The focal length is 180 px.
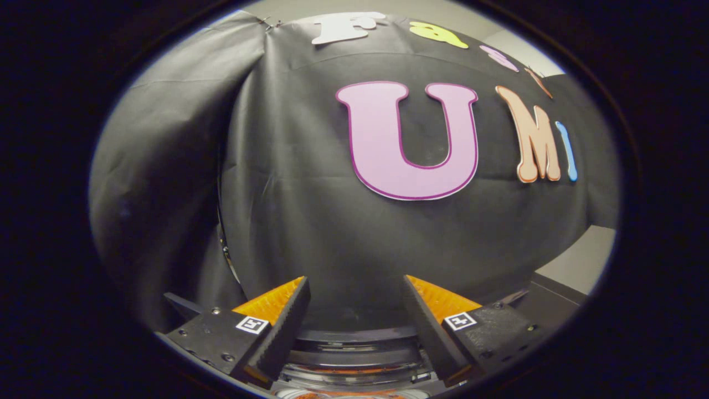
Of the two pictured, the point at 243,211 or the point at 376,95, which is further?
the point at 376,95

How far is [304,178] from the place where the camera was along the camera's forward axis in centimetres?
34.8

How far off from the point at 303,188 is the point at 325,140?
12.0 cm

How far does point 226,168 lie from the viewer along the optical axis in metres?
0.254

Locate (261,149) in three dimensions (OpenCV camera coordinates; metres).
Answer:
(-0.194, -0.129, 0.304)

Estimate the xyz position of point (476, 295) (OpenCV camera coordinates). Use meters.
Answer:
(0.301, 0.262, 0.341)

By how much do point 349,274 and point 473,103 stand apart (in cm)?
51.0

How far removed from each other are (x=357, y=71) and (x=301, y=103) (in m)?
0.153

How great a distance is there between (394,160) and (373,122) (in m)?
0.097

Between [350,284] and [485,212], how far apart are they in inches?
13.60

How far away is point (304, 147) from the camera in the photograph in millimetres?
341

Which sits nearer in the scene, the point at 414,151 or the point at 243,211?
the point at 243,211

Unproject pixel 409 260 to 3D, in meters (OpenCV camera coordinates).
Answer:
(0.102, 0.127, 0.350)

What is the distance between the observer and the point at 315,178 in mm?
349

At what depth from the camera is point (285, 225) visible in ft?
1.151

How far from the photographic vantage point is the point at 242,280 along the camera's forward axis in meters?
0.272

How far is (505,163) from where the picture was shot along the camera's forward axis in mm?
298

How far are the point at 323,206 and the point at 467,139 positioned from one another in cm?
33.1

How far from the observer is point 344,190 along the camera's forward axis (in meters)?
0.349

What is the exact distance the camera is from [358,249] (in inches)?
14.02
